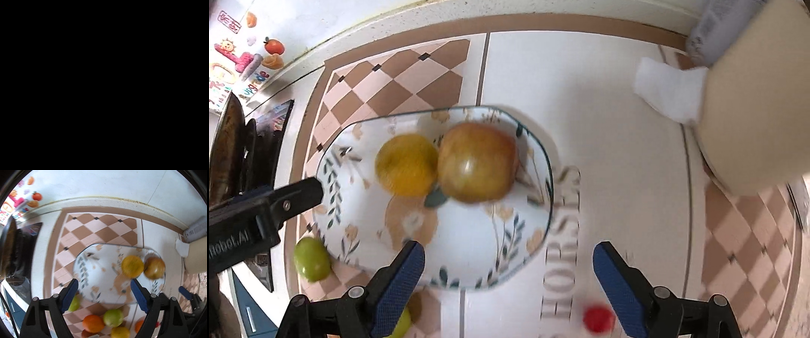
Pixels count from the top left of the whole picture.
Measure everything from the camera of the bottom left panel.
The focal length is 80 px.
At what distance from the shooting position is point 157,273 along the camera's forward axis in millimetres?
164

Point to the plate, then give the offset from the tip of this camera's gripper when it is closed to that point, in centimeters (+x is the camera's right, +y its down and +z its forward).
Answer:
(98, 273), offset (-1.6, 0.9, 8.9)

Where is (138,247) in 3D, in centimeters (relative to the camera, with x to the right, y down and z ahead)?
(9.9, -2.9, 21.0)

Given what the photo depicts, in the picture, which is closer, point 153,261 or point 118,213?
point 153,261

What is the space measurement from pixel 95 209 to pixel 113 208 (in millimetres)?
68

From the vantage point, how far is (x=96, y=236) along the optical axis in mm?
245

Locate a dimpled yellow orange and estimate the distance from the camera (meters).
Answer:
(132, 266), 0.169 meters

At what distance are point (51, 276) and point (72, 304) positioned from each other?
125mm

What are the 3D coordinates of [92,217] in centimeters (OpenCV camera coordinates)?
(-4.2, -14.6, 25.7)

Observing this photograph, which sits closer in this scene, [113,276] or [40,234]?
[113,276]

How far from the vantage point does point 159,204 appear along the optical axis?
196mm

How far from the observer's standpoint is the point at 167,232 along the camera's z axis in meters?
0.248

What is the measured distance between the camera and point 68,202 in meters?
0.232

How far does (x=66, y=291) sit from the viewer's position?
79mm

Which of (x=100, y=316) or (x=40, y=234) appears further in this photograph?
(x=40, y=234)

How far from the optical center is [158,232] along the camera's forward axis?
248mm

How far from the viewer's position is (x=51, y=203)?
22.9cm

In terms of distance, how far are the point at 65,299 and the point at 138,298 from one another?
0.087m

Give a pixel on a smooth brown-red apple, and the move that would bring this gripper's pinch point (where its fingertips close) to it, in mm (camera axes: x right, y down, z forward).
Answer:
[154,268], offset (123, -9, 34)

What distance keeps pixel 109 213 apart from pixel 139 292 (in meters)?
0.271
